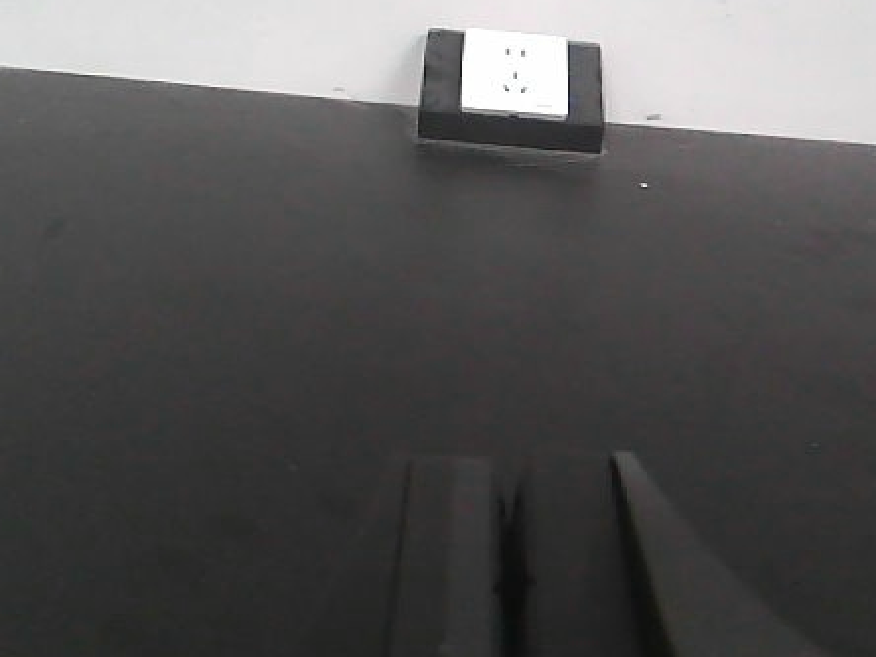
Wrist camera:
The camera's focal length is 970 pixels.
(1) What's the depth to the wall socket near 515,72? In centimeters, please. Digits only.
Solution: 78.0
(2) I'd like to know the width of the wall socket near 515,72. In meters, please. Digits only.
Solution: 0.084
